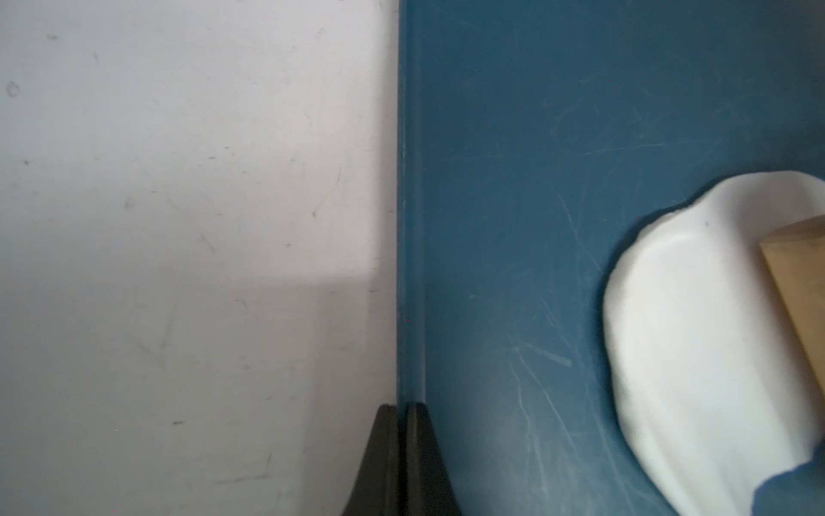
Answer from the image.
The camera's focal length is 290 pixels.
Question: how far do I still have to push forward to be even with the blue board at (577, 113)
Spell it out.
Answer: six centimetres

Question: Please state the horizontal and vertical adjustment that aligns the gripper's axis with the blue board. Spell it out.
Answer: right by seven centimetres; up by eight centimetres

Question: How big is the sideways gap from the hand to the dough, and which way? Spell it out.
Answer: right by ten centimetres

